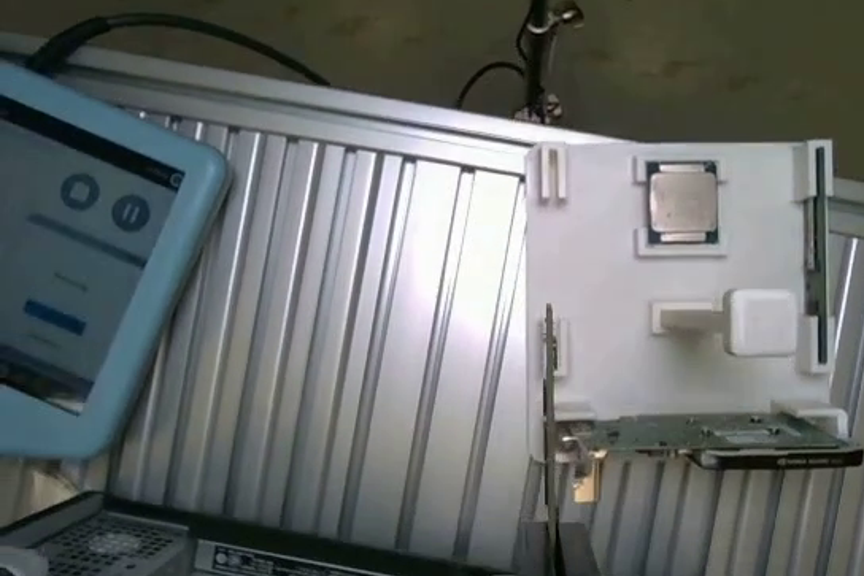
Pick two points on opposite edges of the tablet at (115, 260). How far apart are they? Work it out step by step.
Actual span ≈ 20.4 cm
Edges: (115, 108), (115, 437)
Apparent span = 437 - 108 = 329 px
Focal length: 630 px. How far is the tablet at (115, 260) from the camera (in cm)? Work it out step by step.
Distance from the camera = focal length * actual span / apparent span = 630 * 20.4 / 329 = 39.1 cm
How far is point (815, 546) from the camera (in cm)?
41.4
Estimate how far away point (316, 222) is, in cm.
41.4
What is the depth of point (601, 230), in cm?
40.6
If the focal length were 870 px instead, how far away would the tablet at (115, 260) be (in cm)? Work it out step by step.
Distance from the camera = focal length * actual span / apparent span = 870 * 20.4 / 329 = 53.9 cm
